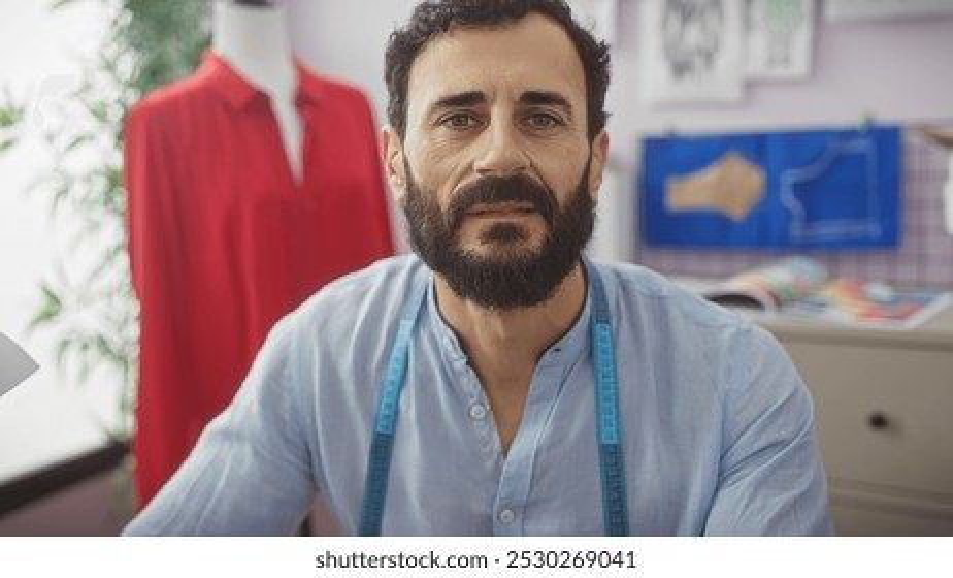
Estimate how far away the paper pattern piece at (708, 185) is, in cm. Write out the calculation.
Edge pixels: (664, 185), (765, 185)
Physical size ≈ 16.8 cm
Size in pixels = 765 - 664 = 101 px
Focal length ≈ 790 px
Depth = focal length * physical size / size in pixels = 790 * 16.8 / 101 = 131.4 cm
